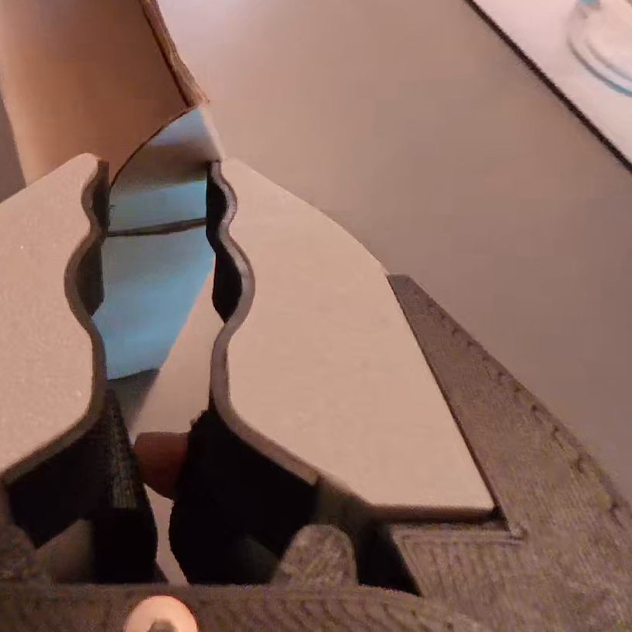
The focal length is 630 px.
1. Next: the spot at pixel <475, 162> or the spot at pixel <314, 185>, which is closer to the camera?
spot at pixel <314, 185>
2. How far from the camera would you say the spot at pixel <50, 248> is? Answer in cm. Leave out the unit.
9.1
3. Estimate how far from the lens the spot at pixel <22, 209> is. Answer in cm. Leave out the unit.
9.7
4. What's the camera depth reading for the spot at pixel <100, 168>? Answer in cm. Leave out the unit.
11.3
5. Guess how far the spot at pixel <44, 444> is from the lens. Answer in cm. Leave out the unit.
6.7
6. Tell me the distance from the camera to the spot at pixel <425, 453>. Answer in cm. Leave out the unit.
7.8
